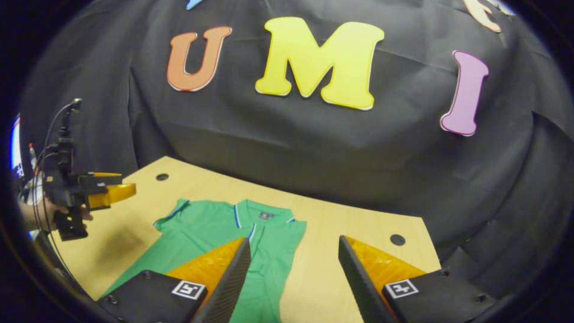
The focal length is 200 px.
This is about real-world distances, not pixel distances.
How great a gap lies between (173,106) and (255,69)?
0.38 m

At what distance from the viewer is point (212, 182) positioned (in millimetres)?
649

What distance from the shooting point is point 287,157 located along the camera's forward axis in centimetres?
60.3

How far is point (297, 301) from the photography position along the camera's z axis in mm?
280

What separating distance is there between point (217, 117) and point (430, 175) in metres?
0.74

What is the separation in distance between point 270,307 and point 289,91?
1.970ft

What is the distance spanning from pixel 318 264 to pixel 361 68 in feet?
1.88

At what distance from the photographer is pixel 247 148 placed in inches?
24.71

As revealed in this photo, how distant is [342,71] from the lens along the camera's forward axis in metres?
0.45

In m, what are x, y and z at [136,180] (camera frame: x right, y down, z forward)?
(-0.591, 0.081, 0.574)

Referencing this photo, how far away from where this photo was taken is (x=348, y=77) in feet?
1.49

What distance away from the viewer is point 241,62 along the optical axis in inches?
20.33

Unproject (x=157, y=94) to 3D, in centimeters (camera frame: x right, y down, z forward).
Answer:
(-56.4, -32.8, 64.0)

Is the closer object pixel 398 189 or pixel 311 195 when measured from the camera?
pixel 398 189

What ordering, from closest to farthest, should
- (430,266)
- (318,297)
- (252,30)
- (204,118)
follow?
(318,297)
(430,266)
(252,30)
(204,118)

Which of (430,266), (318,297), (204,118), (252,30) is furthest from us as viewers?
(204,118)

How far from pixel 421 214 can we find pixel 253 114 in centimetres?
70.8

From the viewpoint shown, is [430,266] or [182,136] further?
[182,136]

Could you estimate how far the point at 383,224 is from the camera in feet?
1.70

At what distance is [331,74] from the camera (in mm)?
465

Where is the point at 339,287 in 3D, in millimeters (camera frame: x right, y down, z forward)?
(110, 307, 314)

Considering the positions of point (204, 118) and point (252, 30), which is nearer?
point (252, 30)

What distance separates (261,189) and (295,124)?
27.6 cm
